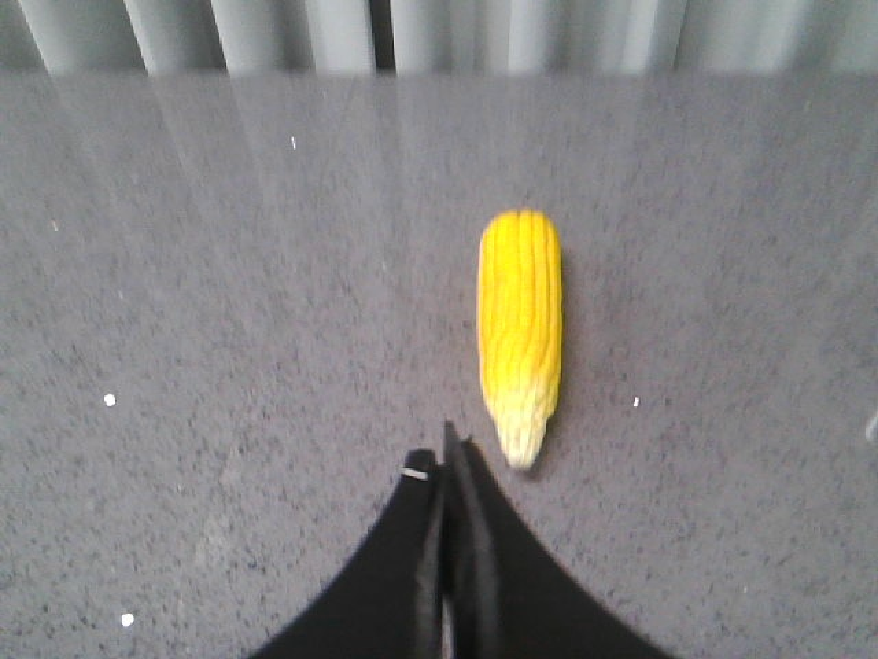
* **fingers to the corn at 519,254 forward along the approach axis:** 29.3 centimetres
* **the corn at 519,254 L-R distance from jaws:** right 4.5 centimetres
